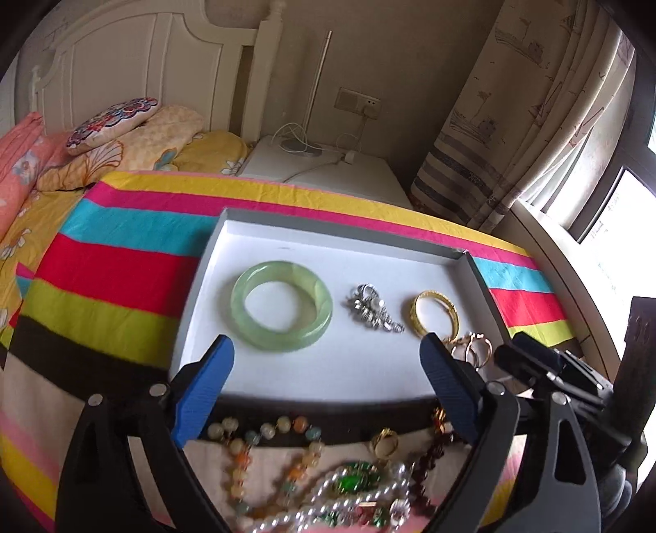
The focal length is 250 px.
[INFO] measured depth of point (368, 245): 27.1 cm
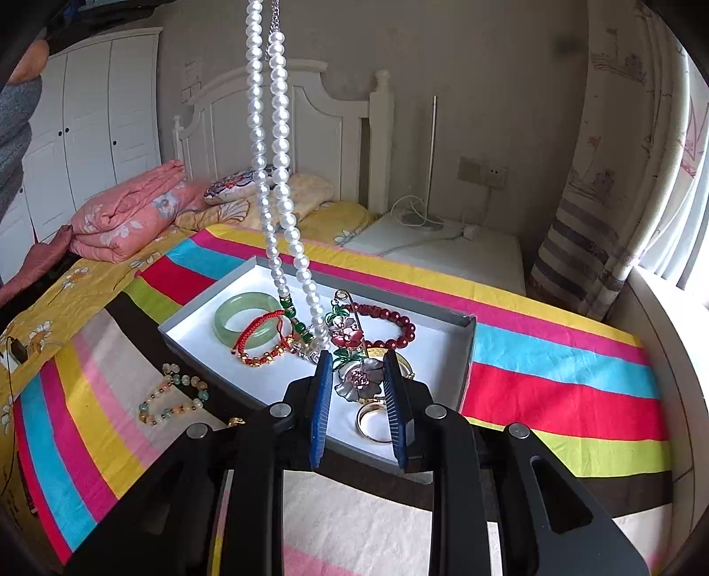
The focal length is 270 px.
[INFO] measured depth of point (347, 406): 21.3 cm
